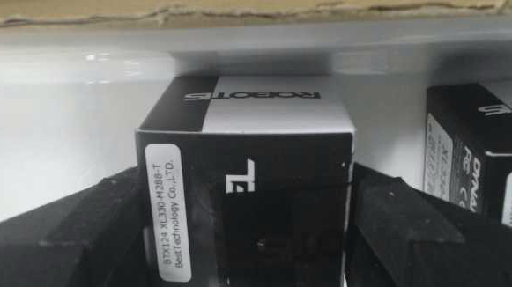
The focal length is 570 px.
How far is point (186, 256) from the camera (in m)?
0.137
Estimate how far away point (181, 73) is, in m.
0.173
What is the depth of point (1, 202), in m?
0.198
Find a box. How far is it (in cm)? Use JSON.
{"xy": [244, 157], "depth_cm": 12.5}
